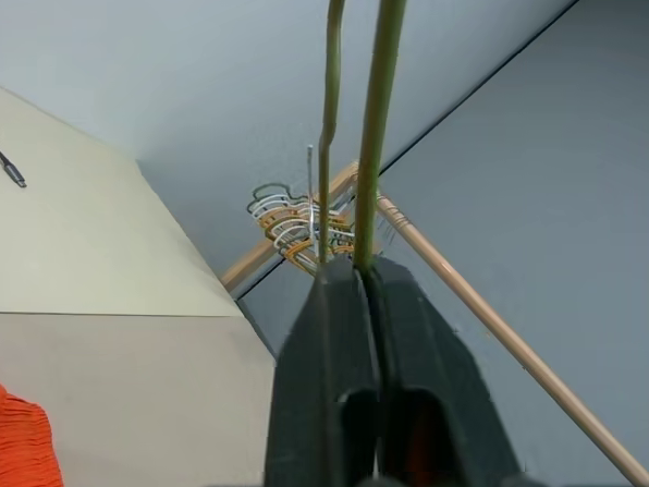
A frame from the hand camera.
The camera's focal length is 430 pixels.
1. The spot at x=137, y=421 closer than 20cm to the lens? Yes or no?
No
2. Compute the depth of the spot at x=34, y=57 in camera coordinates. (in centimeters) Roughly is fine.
54
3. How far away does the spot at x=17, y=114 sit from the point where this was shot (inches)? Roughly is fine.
21
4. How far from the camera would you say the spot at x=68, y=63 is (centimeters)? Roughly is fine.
57
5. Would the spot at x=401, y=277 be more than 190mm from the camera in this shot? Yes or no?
No
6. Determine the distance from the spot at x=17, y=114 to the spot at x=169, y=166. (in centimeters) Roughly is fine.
33
